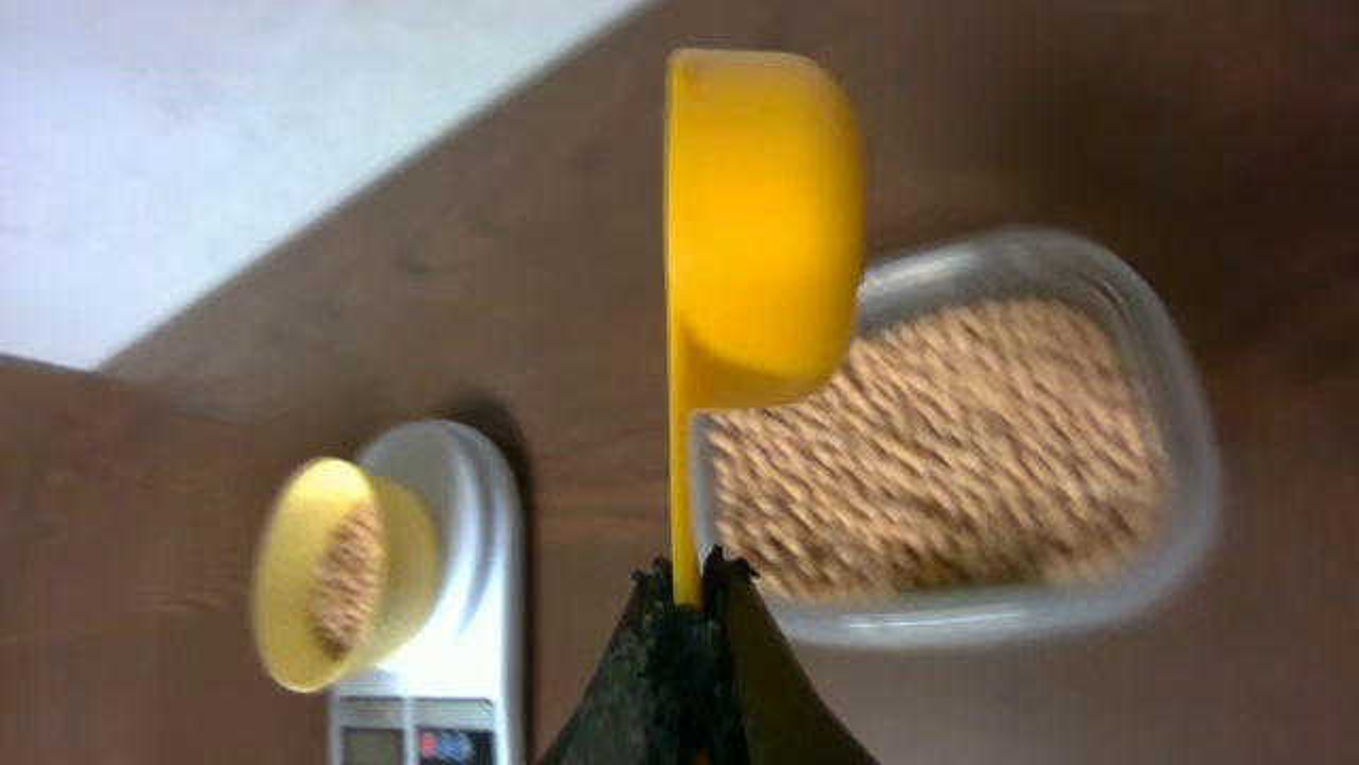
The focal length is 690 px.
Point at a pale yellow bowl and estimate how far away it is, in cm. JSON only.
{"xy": [328, 487], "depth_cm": 39.8}
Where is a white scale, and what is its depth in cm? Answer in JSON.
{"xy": [427, 710], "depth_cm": 37.9}
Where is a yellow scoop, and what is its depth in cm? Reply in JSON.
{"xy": [761, 151], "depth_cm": 10.3}
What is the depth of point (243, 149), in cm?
56.2
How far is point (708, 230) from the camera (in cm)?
10.2
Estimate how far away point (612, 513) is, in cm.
36.7
